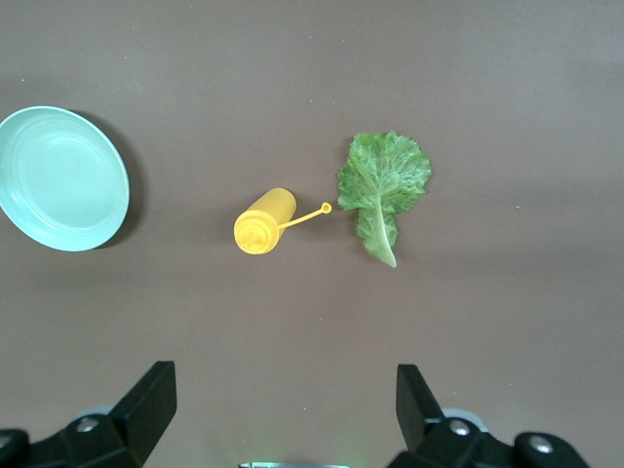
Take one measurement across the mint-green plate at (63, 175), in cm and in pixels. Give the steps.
Actual span ≈ 19.6 cm
Edges: (64, 109), (64, 250)
Span in pixels = 250 - 109 = 141 px
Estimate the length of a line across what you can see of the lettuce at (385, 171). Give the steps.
Actual span ≈ 13.9 cm
Edges: (360, 237), (400, 136)
Span in pixels = √((400 - 360)² + (237 - 136)²) = 109 px
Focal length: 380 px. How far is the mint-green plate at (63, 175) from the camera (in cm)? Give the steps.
Depth = focal length × actual span / span in pixels = 380 × 19.6 / 141 = 52.8 cm
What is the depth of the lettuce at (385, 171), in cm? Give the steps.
Depth = focal length × actual span / span in pixels = 380 × 13.9 / 109 = 48.5 cm
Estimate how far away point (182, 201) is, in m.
0.530
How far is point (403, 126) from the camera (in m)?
0.476
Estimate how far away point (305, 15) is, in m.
0.449
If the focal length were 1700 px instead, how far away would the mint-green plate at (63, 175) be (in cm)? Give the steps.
Depth = focal length × actual span / span in pixels = 1700 × 19.6 / 141 = 236.3 cm
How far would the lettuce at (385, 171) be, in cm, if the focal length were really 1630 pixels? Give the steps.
Depth = focal length × actual span / span in pixels = 1630 × 13.9 / 109 = 207.9 cm
